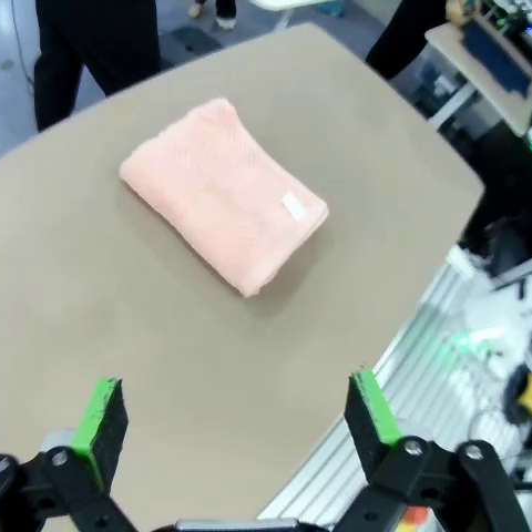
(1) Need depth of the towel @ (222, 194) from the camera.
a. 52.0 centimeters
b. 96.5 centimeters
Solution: a. 52.0 centimeters
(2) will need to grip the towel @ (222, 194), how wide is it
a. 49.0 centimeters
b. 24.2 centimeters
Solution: b. 24.2 centimeters
